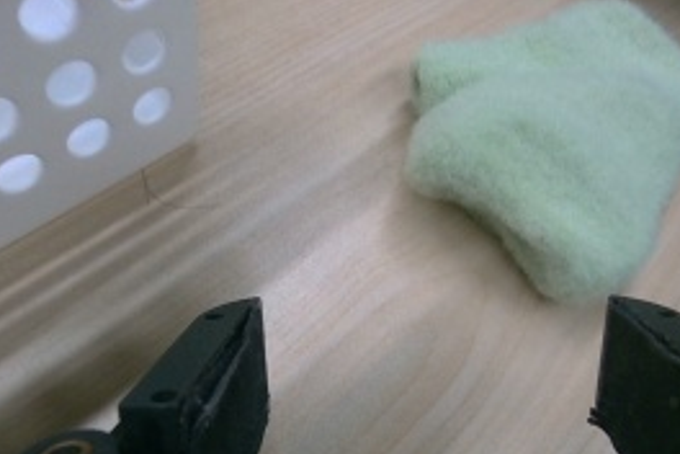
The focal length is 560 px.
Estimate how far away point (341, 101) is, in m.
0.163
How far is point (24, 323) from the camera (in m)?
0.116
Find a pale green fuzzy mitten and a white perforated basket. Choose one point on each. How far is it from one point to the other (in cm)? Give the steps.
Pale green fuzzy mitten: at (562, 104), depth ~ 15.2 cm
White perforated basket: at (21, 83), depth ~ 9.1 cm
Offset in the image plane ~ 10.9 cm
Depth offset = 15.2 - 9.1 = 6.1 cm
Total distance = sqrt(offset in the image plane**2 + depth offset**2) = sqrt(10.9**2 + 6.1**2) = 12.5 cm
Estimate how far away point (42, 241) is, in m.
0.124
